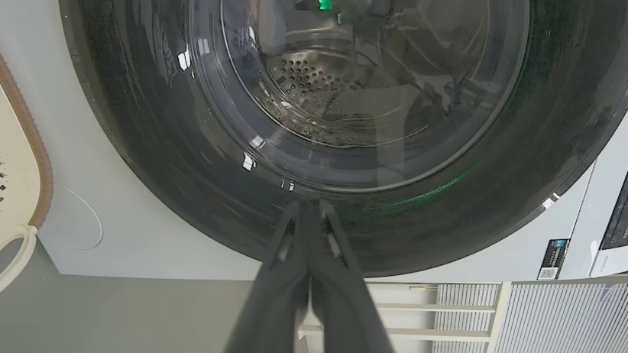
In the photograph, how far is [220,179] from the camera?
1.220ft

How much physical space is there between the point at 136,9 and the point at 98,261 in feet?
1.22

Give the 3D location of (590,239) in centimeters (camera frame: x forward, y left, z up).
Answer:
(38.5, -28.7, -6.6)

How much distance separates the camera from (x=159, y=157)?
0.35 meters

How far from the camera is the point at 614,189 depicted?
35.1 centimetres

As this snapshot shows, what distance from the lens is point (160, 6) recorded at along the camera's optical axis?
290 millimetres

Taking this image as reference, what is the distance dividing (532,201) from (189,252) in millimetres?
388

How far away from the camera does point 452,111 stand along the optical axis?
346mm

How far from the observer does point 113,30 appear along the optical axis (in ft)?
0.95

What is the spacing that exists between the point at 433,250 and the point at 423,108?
139 millimetres

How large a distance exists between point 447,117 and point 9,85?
1.355 feet

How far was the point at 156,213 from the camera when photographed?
1.475ft

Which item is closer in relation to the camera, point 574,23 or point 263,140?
point 574,23

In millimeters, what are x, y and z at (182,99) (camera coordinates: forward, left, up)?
(335, 121, 69)

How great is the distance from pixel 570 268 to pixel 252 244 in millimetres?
346

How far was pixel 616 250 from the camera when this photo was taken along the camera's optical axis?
1.276 feet

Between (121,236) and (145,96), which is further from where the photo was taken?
(121,236)

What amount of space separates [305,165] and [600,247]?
1.061ft

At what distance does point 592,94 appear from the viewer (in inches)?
10.95

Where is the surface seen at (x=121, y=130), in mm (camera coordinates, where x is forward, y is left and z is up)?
(340, 177, 42)

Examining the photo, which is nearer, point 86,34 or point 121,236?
point 86,34
